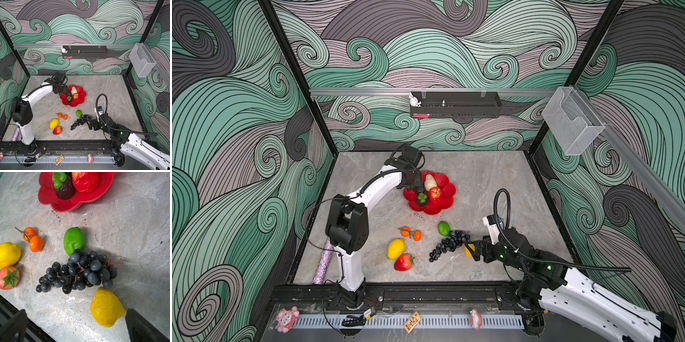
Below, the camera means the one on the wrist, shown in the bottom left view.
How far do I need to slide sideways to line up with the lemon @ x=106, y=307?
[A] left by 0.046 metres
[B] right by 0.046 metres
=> [B]
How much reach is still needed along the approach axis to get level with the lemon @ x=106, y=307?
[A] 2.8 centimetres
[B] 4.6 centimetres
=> [B]
